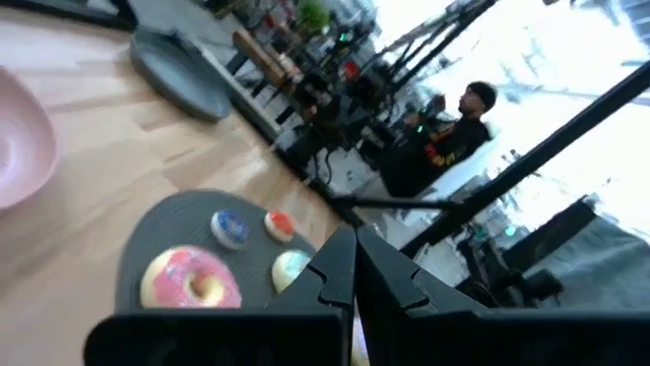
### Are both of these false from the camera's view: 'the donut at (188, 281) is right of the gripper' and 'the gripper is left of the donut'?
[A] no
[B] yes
B

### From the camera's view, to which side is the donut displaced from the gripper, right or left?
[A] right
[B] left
B

